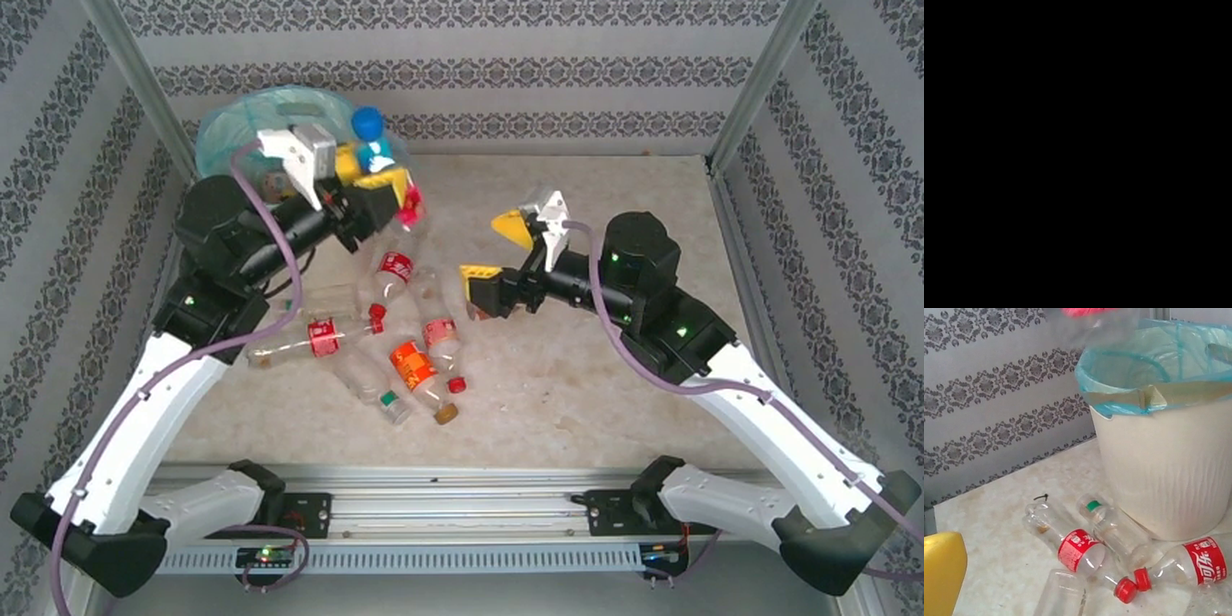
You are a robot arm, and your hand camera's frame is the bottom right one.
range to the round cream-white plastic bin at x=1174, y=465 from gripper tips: 356mm
